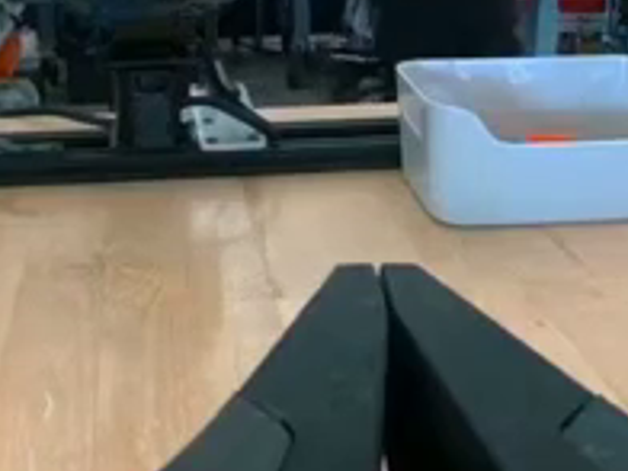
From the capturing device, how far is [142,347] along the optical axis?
1.693 ft

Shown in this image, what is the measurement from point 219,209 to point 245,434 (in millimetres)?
631

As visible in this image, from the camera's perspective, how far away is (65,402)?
0.468m

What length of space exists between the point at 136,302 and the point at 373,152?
270mm

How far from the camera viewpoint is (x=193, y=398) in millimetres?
473

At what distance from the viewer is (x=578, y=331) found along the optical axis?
0.541 meters

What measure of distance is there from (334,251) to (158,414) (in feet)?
0.664

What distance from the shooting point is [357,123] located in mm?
825

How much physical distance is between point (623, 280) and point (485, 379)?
21.45 inches

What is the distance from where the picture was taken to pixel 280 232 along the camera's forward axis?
661 millimetres

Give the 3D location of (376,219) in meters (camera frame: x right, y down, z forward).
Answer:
(0.040, -0.012, 0.679)

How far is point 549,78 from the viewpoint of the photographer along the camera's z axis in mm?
763

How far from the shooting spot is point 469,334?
0.088m

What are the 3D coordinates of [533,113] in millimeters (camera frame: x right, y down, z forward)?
(162, -92, 771)

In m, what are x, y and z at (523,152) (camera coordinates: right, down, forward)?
(0.129, -0.053, 0.644)

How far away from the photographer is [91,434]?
0.447m
